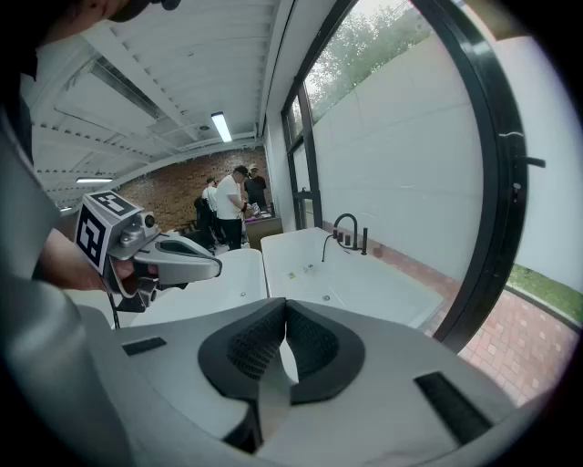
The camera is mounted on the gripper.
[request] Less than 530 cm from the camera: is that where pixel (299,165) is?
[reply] yes
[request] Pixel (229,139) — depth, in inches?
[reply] 110.3 in
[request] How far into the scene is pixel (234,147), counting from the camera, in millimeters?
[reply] 3525 mm
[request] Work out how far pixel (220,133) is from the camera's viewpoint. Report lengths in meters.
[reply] 2.396 m
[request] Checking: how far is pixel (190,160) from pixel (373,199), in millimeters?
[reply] 4762 mm
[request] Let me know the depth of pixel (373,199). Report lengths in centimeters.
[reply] 93.4 cm
